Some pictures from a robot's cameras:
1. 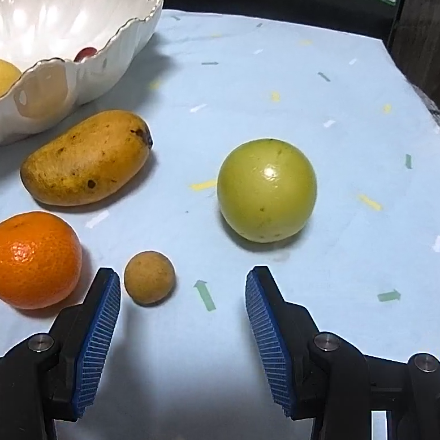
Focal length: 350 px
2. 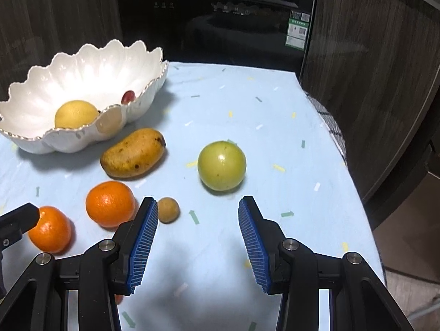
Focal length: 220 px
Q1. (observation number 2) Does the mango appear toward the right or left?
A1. left

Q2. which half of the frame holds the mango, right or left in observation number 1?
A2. left

